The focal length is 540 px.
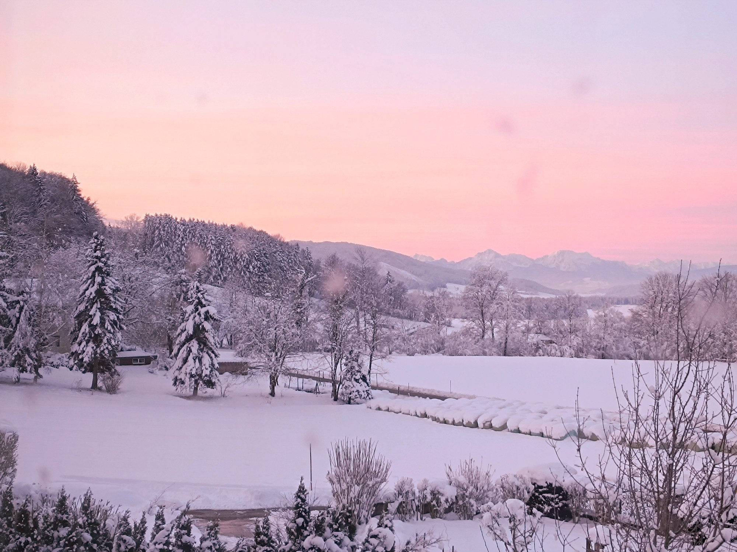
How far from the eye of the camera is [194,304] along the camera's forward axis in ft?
110

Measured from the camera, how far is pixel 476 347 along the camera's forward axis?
5572cm

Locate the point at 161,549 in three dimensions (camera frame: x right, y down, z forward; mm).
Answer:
(-2427, 3201, 6309)

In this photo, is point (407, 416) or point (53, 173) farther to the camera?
point (53, 173)

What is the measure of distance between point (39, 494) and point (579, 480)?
32.3 ft

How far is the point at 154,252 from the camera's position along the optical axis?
248 ft

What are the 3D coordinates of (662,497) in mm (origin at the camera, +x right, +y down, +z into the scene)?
(2884, 2174, 5281)

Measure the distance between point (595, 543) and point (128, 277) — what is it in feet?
149

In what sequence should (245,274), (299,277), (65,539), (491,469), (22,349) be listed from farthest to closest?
(245,274)
(299,277)
(22,349)
(491,469)
(65,539)

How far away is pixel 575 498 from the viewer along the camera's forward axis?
29.9 feet

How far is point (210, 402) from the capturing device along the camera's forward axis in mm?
31859

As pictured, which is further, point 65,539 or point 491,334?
point 491,334

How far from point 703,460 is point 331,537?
487 centimetres

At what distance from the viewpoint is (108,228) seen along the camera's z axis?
6919 centimetres

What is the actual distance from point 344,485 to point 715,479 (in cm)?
541

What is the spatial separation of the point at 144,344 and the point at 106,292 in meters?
16.0

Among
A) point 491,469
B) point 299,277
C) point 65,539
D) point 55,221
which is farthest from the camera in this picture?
point 55,221

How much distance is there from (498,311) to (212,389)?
31.0m

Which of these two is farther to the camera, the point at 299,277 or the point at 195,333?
the point at 299,277

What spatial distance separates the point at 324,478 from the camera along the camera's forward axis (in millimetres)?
15391

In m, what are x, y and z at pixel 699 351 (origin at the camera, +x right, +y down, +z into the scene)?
(3.10, 0.70, 5.05)

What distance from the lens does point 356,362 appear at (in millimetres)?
34031

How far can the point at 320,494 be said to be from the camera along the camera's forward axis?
40.6ft
